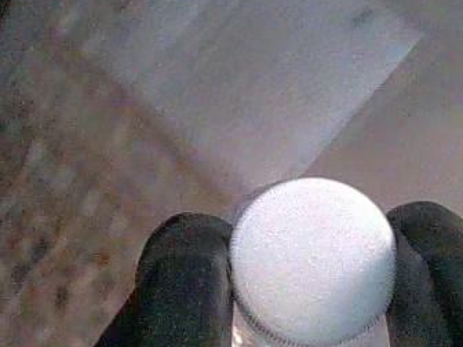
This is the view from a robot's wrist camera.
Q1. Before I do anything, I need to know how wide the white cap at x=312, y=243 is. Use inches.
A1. 1.0 in.

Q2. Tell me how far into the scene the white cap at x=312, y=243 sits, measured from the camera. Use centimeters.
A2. 8.6 cm.

